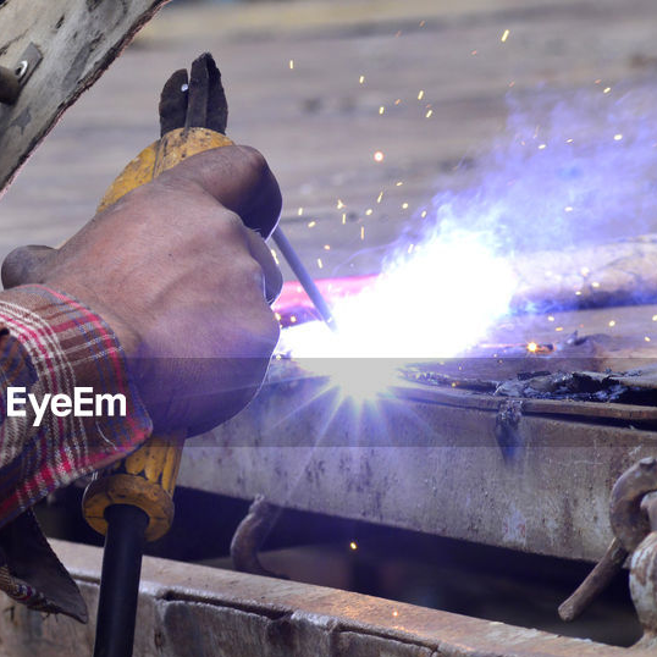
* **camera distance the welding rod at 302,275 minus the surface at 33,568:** 16.5cm
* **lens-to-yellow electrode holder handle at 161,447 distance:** 83.4cm
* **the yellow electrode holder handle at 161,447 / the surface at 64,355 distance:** 8.1cm
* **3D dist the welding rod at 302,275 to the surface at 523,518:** 17.8cm
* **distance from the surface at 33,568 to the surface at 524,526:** 20.8cm
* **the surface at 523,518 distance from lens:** 88.6cm
